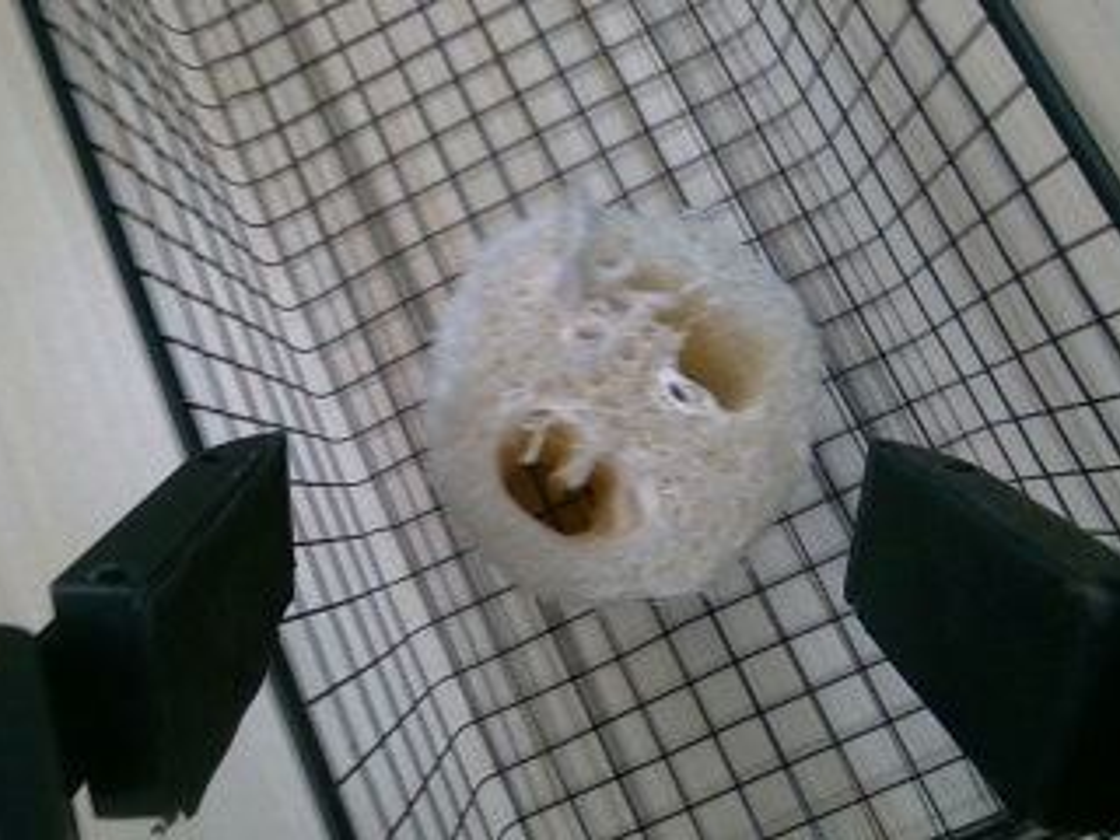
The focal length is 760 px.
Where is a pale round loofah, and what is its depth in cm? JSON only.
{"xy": [624, 383], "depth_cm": 11.3}
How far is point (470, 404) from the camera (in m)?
0.113
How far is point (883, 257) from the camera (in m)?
0.187
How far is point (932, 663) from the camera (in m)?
0.082
